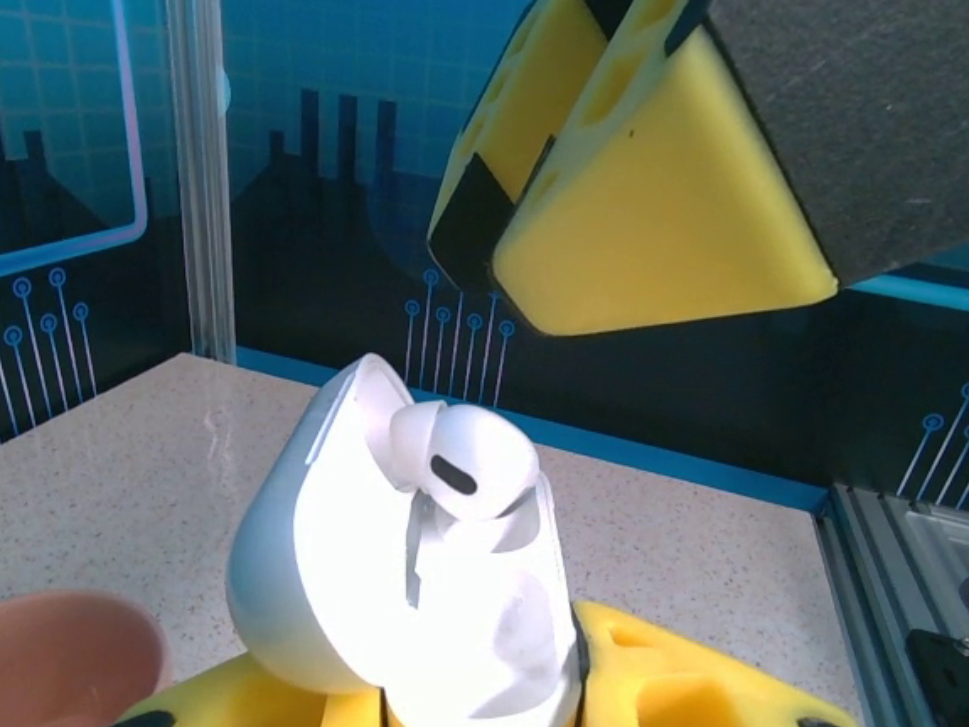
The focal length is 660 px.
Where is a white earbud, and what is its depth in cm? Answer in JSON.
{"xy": [460, 454], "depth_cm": 8.2}
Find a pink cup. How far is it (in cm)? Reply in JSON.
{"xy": [37, 670], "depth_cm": 33.4}
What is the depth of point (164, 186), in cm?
69.8
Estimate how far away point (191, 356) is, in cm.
77.0
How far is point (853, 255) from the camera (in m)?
0.07
